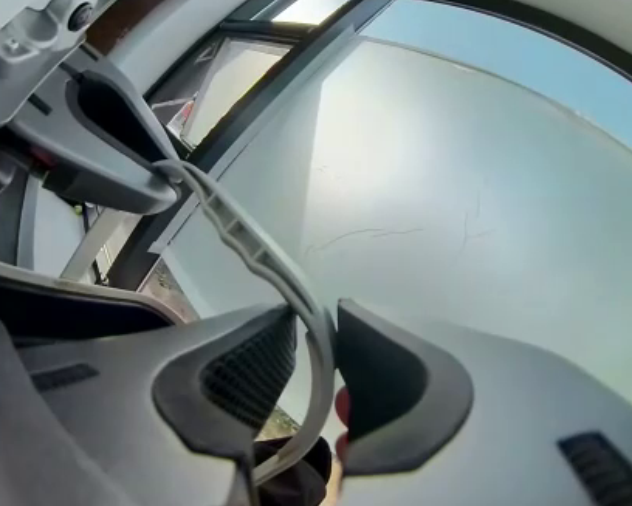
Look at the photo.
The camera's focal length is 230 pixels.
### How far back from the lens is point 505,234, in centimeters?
Point 505,234 sits about 49.4 centimeters away.

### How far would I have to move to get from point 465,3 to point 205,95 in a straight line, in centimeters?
That's roughly 159.5 centimeters.

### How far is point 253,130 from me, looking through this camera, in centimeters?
About 77.1 centimeters.

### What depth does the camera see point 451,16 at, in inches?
24.6 inches.

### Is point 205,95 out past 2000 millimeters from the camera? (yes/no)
no

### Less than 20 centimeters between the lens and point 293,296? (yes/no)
yes

